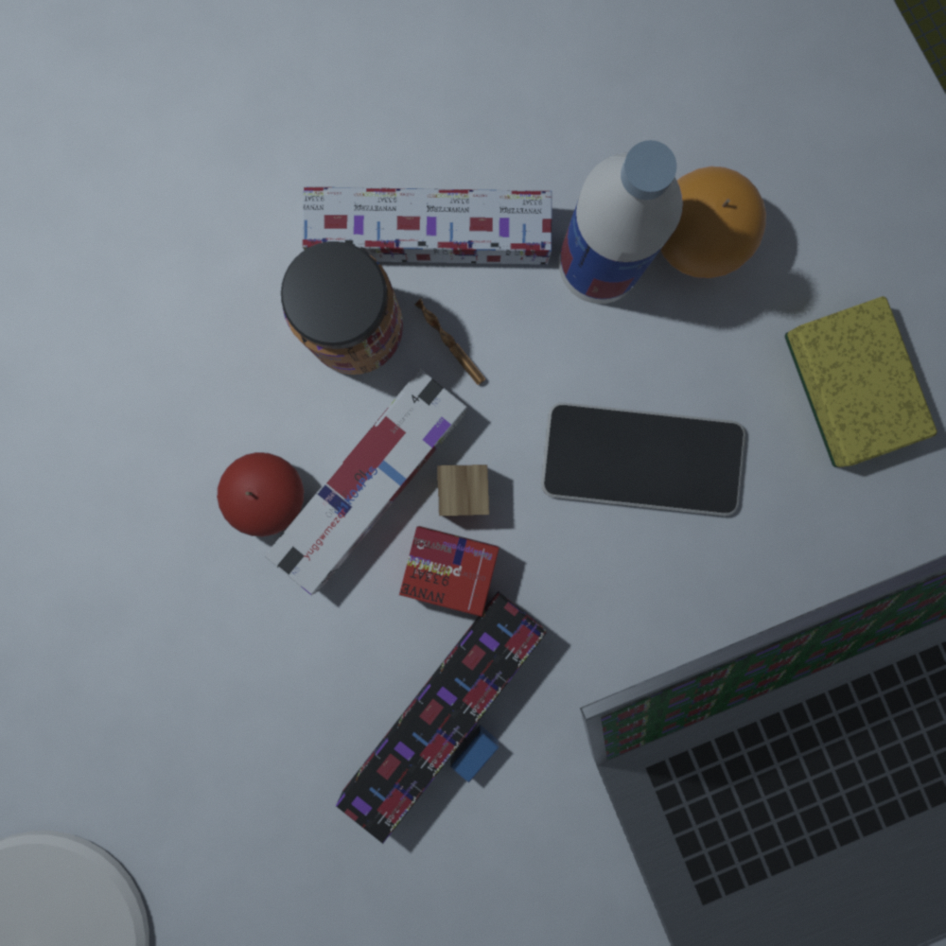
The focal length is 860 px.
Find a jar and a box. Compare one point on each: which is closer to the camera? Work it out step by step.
Jar: at (341, 306), depth ≈ 57.2 cm
Box: at (366, 482), depth ≈ 64.1 cm
Compare the depths: 57.2 < 64.1
Answer: jar
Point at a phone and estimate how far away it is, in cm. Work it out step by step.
Pixel: (642, 459)
Edge pixels: (544, 448), (740, 469)
Span in the image = √((740 - 544)² + (469 - 448)²) = 197 px
True span ≈ 15.4 cm
Depth = focal length × true span / span in the image = 860 × 15.4 / 197 = 67.2 cm
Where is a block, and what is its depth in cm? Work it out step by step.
Pixel: (474, 753)
Edge pixels: (458, 772), (490, 734)
Span in the image = √((490 - 458)² + (772 - 734)²) = 50 px
True span ≈ 3.7 cm
Depth = focal length × true span / span in the image = 860 × 3.7 / 50 = 63.6 cm
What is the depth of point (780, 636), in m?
0.479
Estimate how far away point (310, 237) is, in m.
0.648
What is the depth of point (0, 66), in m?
0.691
